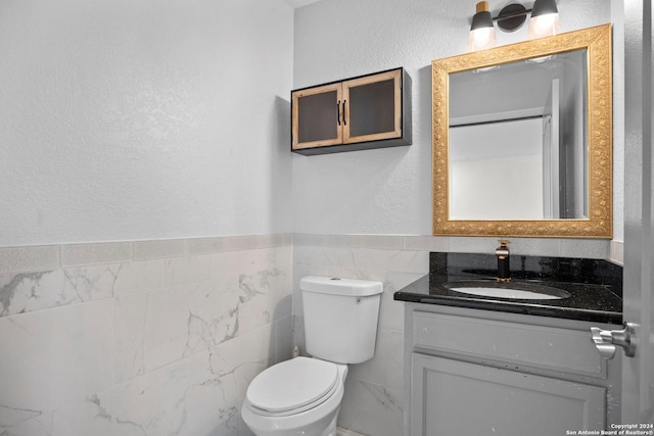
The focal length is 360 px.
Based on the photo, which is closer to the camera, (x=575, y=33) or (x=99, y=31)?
(x=99, y=31)

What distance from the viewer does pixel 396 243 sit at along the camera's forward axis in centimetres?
191

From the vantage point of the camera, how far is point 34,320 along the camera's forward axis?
1.08 m

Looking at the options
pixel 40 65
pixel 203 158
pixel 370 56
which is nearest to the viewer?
pixel 40 65

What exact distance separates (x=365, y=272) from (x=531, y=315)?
954 mm

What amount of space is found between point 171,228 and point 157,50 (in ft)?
2.36

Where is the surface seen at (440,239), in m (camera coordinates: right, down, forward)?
(0.57, 0.11, 1.80)

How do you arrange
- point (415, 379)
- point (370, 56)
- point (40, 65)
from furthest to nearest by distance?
point (370, 56), point (415, 379), point (40, 65)

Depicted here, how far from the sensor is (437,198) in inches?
70.5

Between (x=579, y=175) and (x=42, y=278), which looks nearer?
(x=42, y=278)

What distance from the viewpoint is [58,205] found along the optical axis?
1149 mm

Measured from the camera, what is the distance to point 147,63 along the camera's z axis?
141 centimetres

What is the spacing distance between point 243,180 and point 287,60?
2.81 ft

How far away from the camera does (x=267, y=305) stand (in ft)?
6.61

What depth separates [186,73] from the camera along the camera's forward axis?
1565mm

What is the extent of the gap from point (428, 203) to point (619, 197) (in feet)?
2.49

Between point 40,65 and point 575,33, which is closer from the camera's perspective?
point 40,65

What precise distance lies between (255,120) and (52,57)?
0.95 metres

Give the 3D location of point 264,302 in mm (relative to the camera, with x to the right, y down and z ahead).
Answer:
(-348, 470, 1991)

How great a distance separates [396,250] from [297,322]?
779 mm

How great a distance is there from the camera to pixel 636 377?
0.62 meters

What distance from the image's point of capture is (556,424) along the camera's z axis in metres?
1.13

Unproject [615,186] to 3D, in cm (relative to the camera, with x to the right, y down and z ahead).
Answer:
(115, -13, 143)
